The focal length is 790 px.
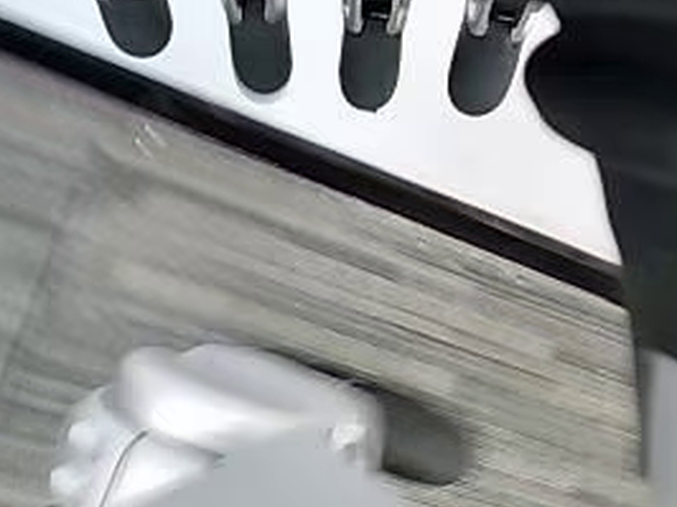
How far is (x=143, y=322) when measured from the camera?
605mm

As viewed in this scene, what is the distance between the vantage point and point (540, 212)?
66.2cm

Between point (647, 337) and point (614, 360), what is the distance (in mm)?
709

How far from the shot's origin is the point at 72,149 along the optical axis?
0.615 m

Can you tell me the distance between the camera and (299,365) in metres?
0.638

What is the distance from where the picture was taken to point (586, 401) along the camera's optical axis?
2.353ft

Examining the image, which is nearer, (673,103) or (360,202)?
(673,103)

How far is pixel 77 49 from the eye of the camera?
59.7 cm

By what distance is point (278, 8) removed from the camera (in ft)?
0.558

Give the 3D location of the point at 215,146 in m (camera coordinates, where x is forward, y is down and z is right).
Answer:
(0.651, -0.087, -0.099)

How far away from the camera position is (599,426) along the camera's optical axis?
0.716m

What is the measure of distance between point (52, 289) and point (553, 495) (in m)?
0.449

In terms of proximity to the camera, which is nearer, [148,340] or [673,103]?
[673,103]

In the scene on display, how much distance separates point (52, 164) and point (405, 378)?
32.9 cm

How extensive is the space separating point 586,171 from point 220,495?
484 mm

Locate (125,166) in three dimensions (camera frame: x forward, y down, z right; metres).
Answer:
(0.625, -0.068, -0.165)

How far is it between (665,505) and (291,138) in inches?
23.05

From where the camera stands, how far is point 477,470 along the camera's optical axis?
0.669 m

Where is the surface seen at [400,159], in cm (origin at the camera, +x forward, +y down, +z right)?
(63.3, -7.4, 5.0)

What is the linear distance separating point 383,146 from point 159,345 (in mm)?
230
